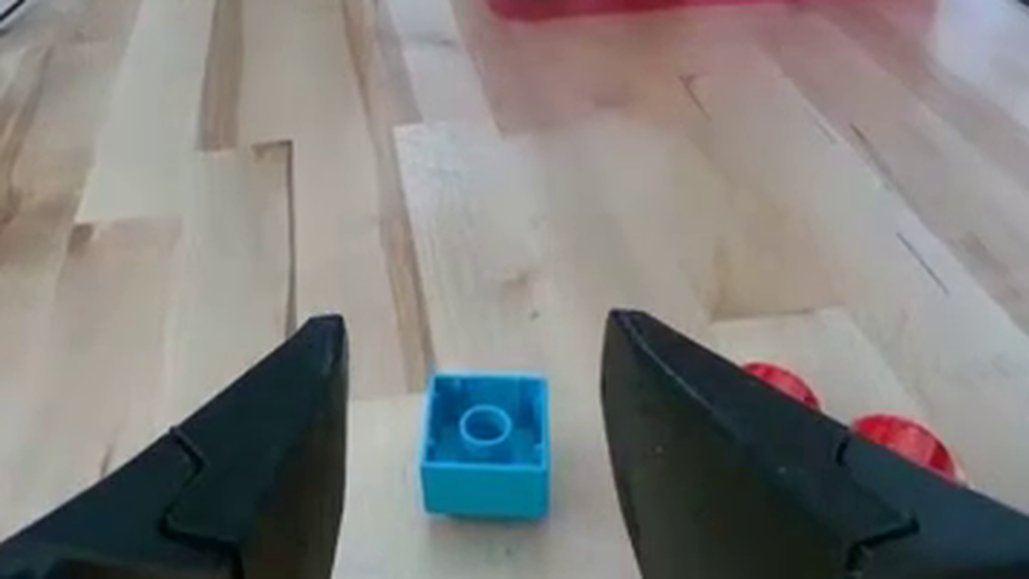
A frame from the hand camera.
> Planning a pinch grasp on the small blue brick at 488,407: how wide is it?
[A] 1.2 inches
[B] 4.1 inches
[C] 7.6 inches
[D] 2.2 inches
A
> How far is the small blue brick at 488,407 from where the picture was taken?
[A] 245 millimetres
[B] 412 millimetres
A
